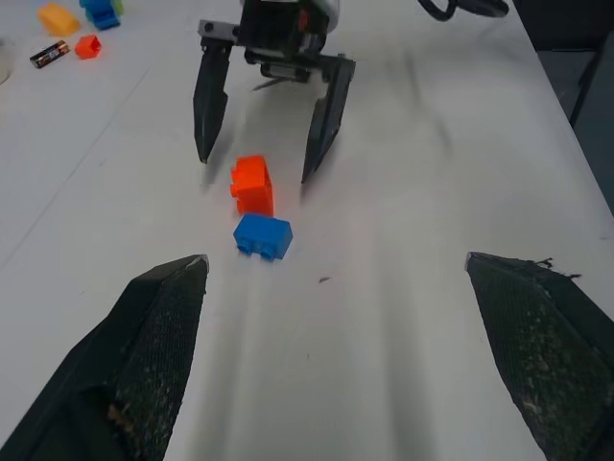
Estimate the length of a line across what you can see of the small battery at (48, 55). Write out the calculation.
Actual size ≈ 4.6 cm
Endpoints: (33, 64), (66, 45)
Size in pixels = √((66 − 33)² + (64 − 45)²) = 38 px
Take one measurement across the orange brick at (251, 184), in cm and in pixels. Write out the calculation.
Actual size ≈ 3.7 cm
Endpoints: (251, 156), (251, 212)
Size in pixels = 212 − 156 = 56 px
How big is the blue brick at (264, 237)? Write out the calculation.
Actual size ≈ 3.4 cm
Endpoints: (235, 230), (288, 243)
Size in pixels = √((288 − 235)² + (243 − 230)²) = 55 px
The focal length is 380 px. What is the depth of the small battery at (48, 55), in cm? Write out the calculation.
Distance = focal length × actual size ÷ size in pixels = 380 × 4.6 ÷ 38 = 46.0 cm
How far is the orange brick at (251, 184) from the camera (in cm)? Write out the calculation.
Distance = focal length × actual size ÷ size in pixels = 380 × 3.7 ÷ 56 = 25.1 cm
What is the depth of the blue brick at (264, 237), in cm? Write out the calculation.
Distance = focal length × actual size ÷ size in pixels = 380 × 3.4 ÷ 55 = 23.5 cm
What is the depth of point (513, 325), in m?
0.08
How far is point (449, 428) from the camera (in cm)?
16.6
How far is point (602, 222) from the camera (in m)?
0.22
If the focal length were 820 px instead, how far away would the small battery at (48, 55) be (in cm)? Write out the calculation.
Distance = focal length × actual size ÷ size in pixels = 820 × 4.6 ÷ 38 = 99.3 cm
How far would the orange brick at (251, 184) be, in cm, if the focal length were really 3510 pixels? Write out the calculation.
Distance = focal length × actual size ÷ size in pixels = 3510 × 3.7 ÷ 56 = 231.9 cm
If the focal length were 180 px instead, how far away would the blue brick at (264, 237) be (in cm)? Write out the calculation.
Distance = focal length × actual size ÷ size in pixels = 180 × 3.4 ÷ 55 = 11.1 cm
